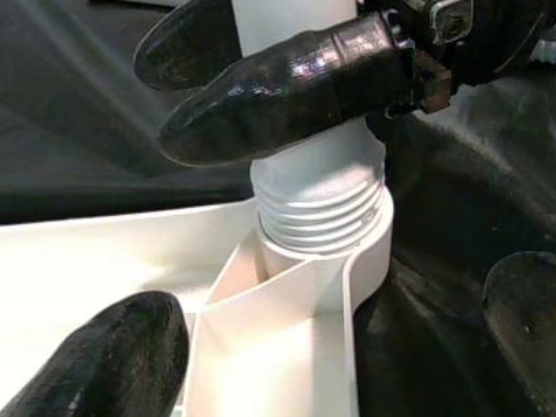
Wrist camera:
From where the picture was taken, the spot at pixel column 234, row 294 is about 0.189 m away.
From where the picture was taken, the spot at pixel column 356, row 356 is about 0.197 m away.
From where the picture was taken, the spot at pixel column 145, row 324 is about 0.087 m away.
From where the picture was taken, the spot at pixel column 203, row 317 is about 0.183 m away.
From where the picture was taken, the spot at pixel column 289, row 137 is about 0.143 m away.
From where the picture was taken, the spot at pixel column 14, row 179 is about 0.279 m away.
